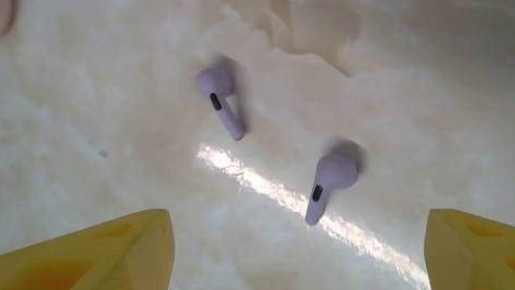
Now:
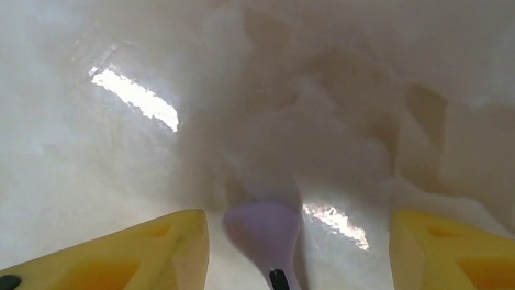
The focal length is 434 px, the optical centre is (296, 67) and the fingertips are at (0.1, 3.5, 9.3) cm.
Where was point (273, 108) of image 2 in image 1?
[215, 24]
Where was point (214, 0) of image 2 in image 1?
out of view
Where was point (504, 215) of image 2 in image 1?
[333, 61]
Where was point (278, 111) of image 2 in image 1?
[217, 25]
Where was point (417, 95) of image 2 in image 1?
[275, 2]
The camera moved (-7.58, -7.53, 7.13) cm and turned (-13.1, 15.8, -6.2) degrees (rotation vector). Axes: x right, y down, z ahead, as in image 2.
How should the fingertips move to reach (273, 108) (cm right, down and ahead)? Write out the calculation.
Match in image 1: (215, 24)
Lens distortion: small
With the camera's turn undone = (215, 24) rotated by (13.1, -15.8, 6.2) degrees = (84, -108)
Parallax in y = -108 - 108 = -216 px
Pixels from centre = -108 - 67 = -175 px
Depth = (focal length * move down - pixels from centre * move ahead) / parallax = (434 * (-7.53) - (-175) * 7.13) / (-216) = (-3268.02 - (-1247.75)) / (-216) = -2020.27 / (-216) = 9.4 cm
Right of the camera = (x - centre x) * depth / focal length = (273 - 296) * 9.4 / 434 = -0.5 cm
Down from the camera = (y - centre y) * depth / focal length = (108 - 67) * 9.4 / 434 = 0.9 cm
From the fingertips = (right, down, depth) - fingertips = (-0.5, 0.9, 9.4) - (0.1, 3.5, 9.3) = (-0.6, -2.6, 0.1) cm
Between the fingers? no
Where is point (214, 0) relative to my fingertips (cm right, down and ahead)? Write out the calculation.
Match in image 1: out of view, so can't triangulate
Depth by eye ~ 8.8 cm
Right of the camera = (x - centre x) * depth / focal length = (214 - 296) * 8.8 / 434 = -1.7 cm
Down from the camera = (y - centre y) * depth / focal length = (0 - 67) * 8.8 / 434 = -1.4 cm
From the fingertips = (right, down, depth) - fingertips = (-1.7, -1.4, 8.8) - (0.1, 3.5, 9.3) = (-1.8, -4.9, -0.5) cm
Between the fingers? no
